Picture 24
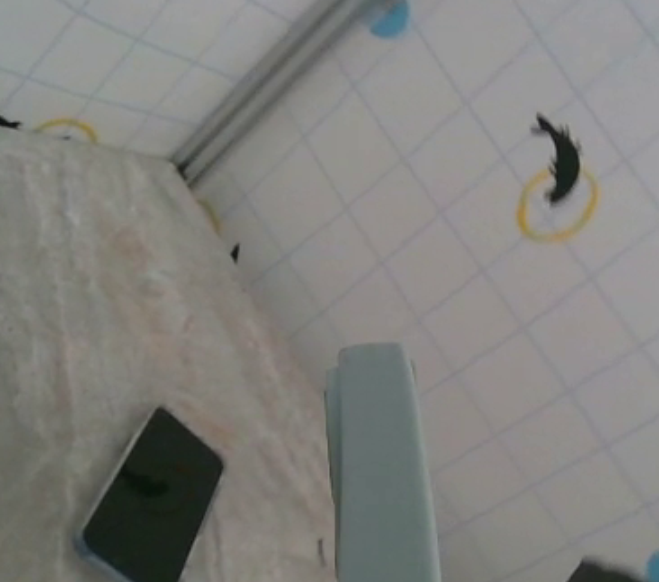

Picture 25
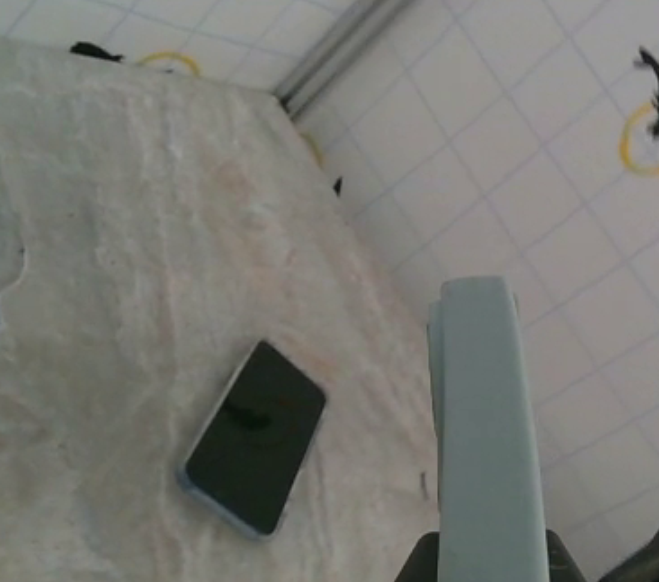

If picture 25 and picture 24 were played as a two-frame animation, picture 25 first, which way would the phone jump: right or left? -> Left.
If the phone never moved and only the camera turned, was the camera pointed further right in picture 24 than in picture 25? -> Yes.
